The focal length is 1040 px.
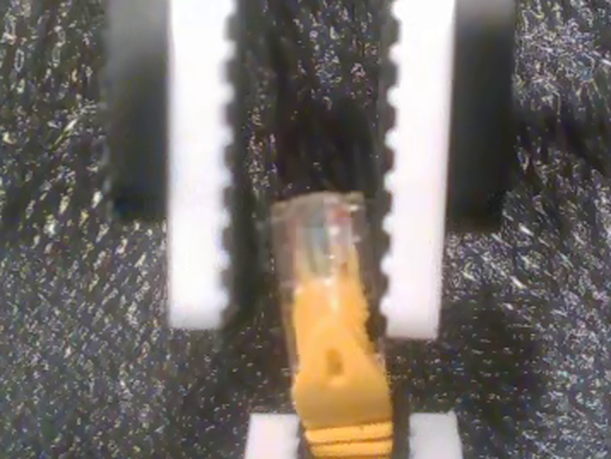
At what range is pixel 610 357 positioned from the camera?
387mm

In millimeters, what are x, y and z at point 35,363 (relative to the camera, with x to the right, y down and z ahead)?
(-102, 51, 405)

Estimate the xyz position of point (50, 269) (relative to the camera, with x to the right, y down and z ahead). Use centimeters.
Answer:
(-9.8, 1.5, 40.8)

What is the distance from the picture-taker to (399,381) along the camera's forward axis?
15.44 inches

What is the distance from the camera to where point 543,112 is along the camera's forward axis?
39.8 cm

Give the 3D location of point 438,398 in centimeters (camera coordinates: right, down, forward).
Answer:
(5.0, 6.3, 39.1)

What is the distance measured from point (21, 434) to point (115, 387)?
39mm

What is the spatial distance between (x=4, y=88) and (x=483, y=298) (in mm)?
204

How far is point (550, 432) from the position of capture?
386 mm

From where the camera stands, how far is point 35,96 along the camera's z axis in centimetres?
41.5

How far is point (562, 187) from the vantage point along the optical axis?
1.296ft

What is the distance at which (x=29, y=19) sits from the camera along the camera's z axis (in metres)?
0.419

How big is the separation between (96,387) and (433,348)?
128mm

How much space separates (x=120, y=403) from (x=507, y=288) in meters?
0.153

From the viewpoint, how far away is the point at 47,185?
412 millimetres

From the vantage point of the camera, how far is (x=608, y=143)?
1.297 feet

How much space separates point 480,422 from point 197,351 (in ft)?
0.360
